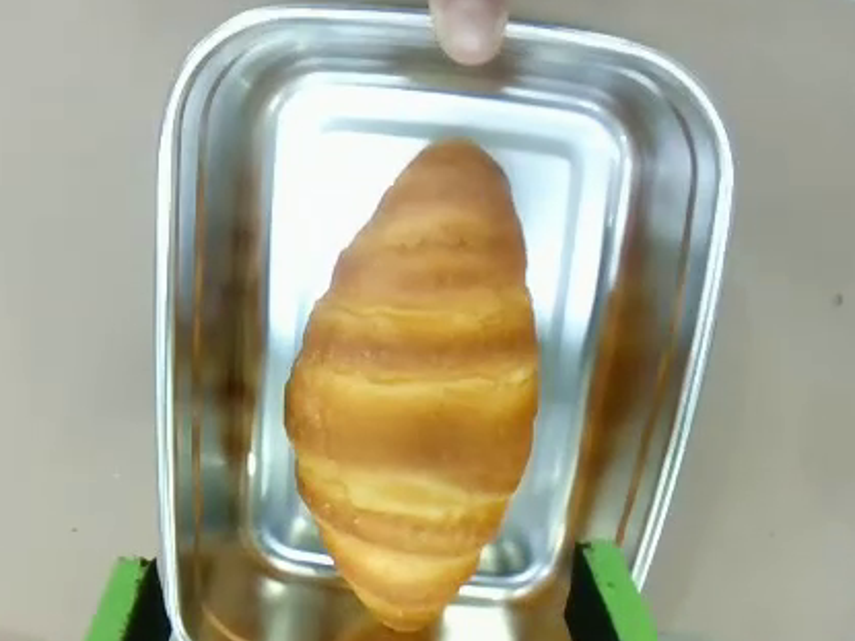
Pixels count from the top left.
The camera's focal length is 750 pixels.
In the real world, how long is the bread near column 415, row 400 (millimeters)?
127 mm
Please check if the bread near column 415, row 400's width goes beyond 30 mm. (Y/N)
Y
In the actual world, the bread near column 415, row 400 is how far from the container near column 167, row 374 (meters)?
0.060 m
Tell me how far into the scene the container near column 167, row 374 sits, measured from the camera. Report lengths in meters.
0.175 m
